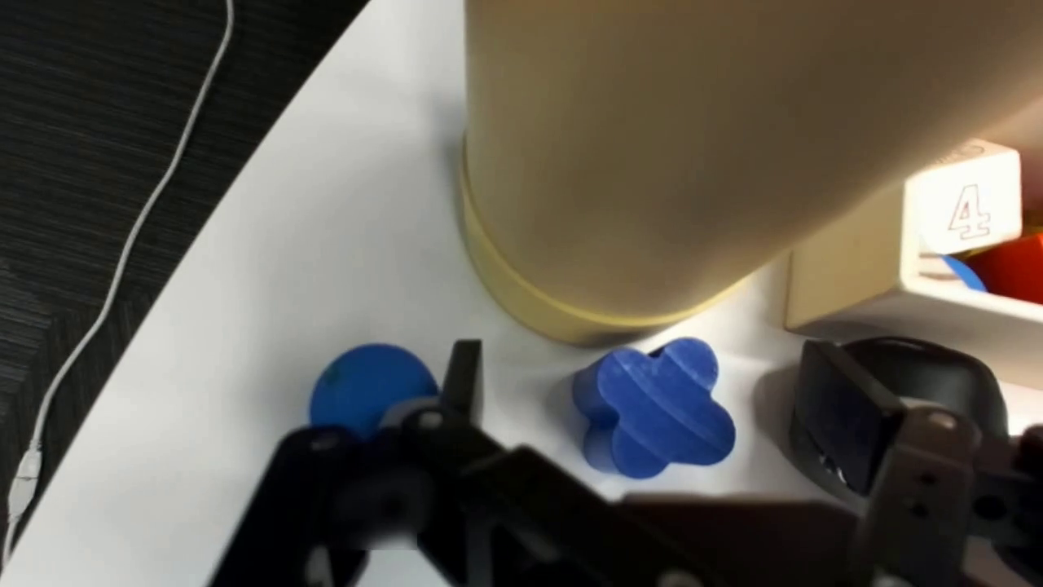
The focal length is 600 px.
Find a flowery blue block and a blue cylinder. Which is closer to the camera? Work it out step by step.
Flowery blue block: pixel (659, 412), depth ≈ 16.7 cm
Blue cylinder: pixel (367, 386), depth ≈ 13.5 cm
Depths: 13.5 < 16.7
Closer to the camera: blue cylinder
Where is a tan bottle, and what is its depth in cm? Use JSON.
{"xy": [652, 179], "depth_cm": 8.8}
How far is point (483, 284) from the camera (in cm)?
21.0
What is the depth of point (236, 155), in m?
0.99
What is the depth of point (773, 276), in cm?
22.3
